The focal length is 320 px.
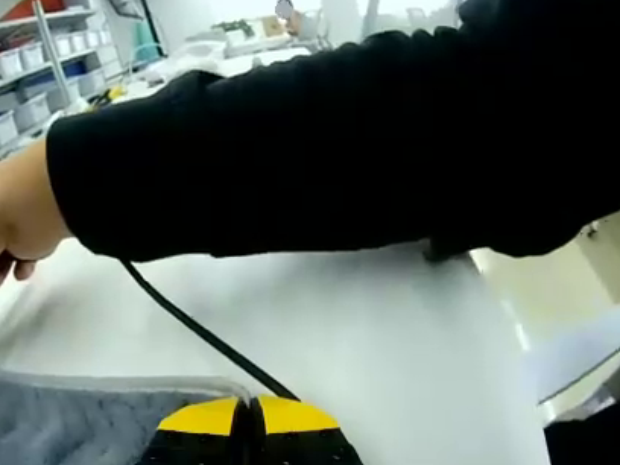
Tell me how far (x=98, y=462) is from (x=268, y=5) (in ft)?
14.893

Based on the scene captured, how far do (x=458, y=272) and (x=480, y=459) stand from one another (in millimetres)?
113

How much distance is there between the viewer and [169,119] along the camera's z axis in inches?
4.45

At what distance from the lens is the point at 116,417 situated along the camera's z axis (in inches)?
4.25

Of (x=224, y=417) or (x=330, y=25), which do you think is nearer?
(x=224, y=417)

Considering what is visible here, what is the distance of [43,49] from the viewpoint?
192.0cm

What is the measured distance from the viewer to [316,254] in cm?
21.3

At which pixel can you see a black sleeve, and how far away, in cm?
(362, 120), 12.5 cm

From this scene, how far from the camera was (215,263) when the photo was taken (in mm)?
214

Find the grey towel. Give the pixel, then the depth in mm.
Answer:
(12,462), 76 mm

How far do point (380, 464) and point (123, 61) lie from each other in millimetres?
4903

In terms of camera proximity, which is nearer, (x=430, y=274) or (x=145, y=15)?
(x=430, y=274)

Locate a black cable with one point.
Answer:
[202,333]

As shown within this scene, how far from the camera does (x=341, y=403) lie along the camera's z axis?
131mm

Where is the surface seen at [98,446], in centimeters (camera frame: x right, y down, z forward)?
(-9.0, 9.6, 9.7)

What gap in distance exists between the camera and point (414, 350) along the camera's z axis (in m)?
0.150

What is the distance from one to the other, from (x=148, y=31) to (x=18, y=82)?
2051 millimetres

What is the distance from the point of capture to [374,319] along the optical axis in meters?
0.168

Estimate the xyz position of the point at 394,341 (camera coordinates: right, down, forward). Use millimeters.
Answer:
(45, 54, 156)

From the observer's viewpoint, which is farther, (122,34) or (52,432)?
(122,34)
